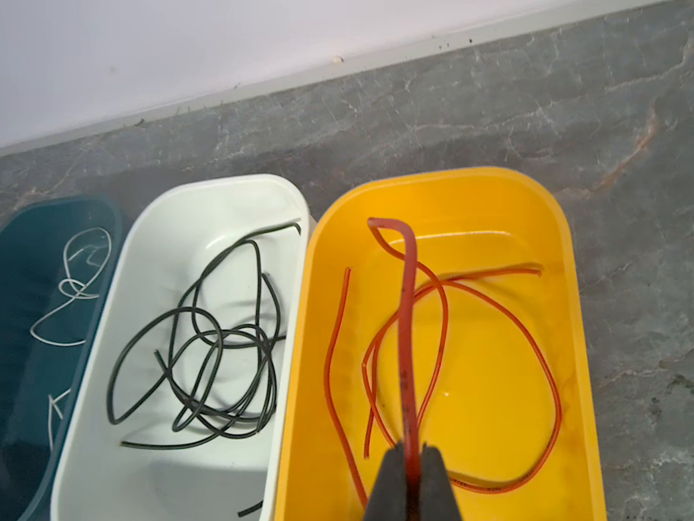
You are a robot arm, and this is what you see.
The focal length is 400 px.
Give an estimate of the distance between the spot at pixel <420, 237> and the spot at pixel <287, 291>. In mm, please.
~119 millimetres.
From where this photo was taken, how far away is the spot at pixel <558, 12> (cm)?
~32.4 centimetres.
